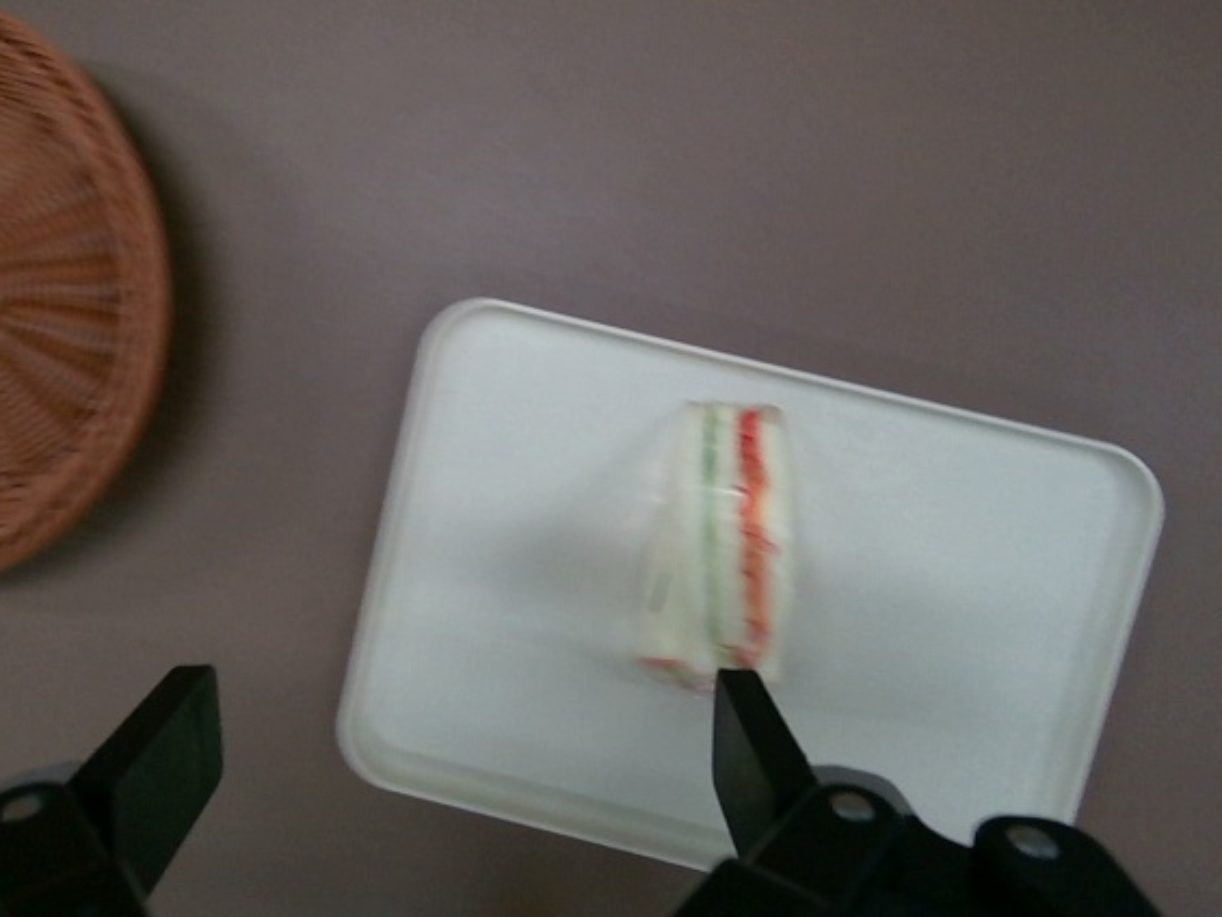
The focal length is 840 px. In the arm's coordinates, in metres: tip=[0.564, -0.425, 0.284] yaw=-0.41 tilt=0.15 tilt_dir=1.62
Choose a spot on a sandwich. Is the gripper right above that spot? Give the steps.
Sandwich: pixel (714, 539)
Where the gripper would land: (546, 493)
Offset right in the image ~ 0.078 m
Offset up in the image ~ -0.012 m
Image right, in the arm's axes = (cos(yaw), sin(yaw)) = (cos(-0.41), sin(-0.41)) = (0.917, -0.399)
Image up, in the arm's axes = (-sin(yaw), cos(yaw)) = (0.399, 0.917)
Move = offset right * image right + offset up * image up = 0.078 * (0.917, -0.399) + (-0.012) * (0.399, 0.917) = (0.067, -0.042) m
New position = tip + move = (0.564, -0.425) + (0.067, -0.042) = (0.631, -0.467) m
Distance to move = sqrt(0.067**2 + (-0.042)**2) = 0.079 m
Lined up (within 0.02 m)? 0.079 >= 0.02, so no
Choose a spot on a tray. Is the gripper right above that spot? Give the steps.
Tray: pixel (963, 593)
Where the gripper would land: (546, 493)
Offset right in the image ~ 0.214 m
Offset up in the image ~ -0.052 m
Image right, in the arm's axes = (cos(yaw), sin(yaw)) = (cos(-0.41), sin(-0.41)) = (0.917, -0.399)
Image up, in the arm's axes = (-sin(yaw), cos(yaw)) = (0.399, 0.917)
Move = offset right * image right + offset up * image up = 0.214 * (0.917, -0.399) + (-0.052) * (0.399, 0.917) = (0.175, -0.133) m
New position = tip + move = (0.564, -0.425) + (0.175, -0.133) = (0.739, -0.558) m
Distance to move = sqrt(0.175**2 + (-0.133)**2) = 0.220 m
Lined up (within 0.02 m)? 0.220 >= 0.02, so no
